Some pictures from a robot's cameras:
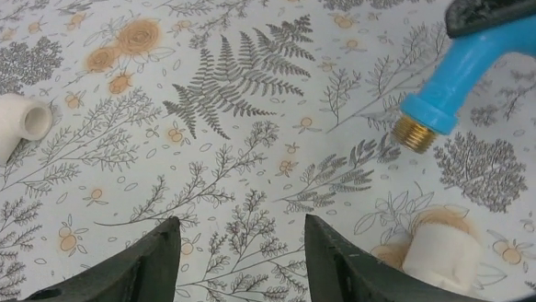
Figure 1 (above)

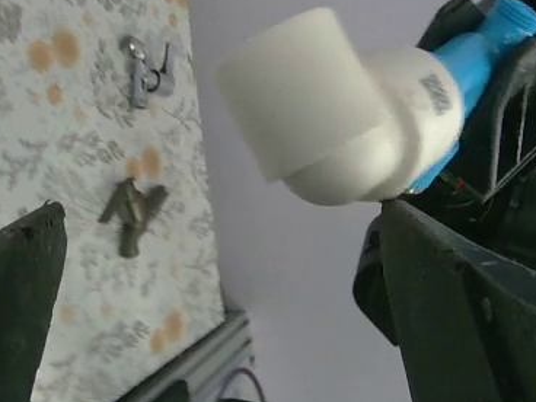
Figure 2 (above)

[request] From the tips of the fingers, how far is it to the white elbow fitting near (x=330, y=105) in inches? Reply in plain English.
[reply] The straight-line distance between the gripper tips and the white elbow fitting near (x=330, y=105) is 1.7 inches.
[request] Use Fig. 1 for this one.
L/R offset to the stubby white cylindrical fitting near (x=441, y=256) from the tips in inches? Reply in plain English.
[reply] The TCP must translate sideways to align with the stubby white cylindrical fitting near (x=441, y=256), by 4.5 inches to the right.
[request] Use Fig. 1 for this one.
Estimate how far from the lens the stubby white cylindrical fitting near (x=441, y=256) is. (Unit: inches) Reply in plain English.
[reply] Looking through the camera, the stubby white cylindrical fitting near (x=441, y=256) is about 8.1 inches away.
